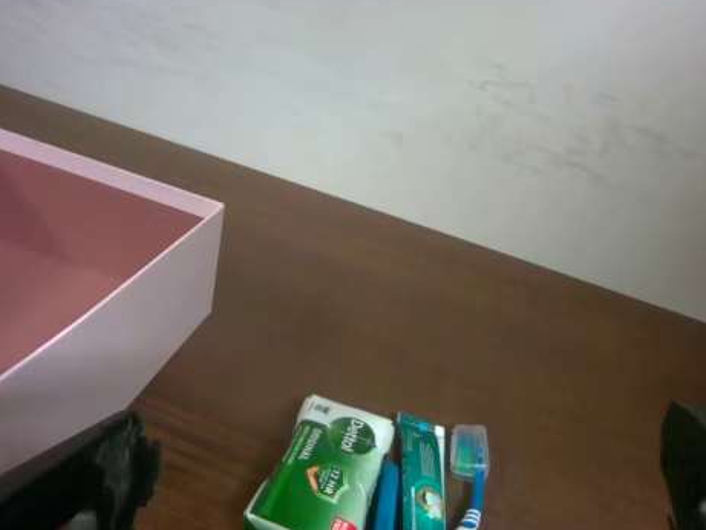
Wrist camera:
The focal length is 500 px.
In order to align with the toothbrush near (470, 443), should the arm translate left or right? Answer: right
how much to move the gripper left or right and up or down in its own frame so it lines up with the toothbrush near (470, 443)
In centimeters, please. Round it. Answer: right 5 centimeters, down 17 centimeters
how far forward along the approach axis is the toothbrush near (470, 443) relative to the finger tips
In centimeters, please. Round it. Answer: around 17 centimeters
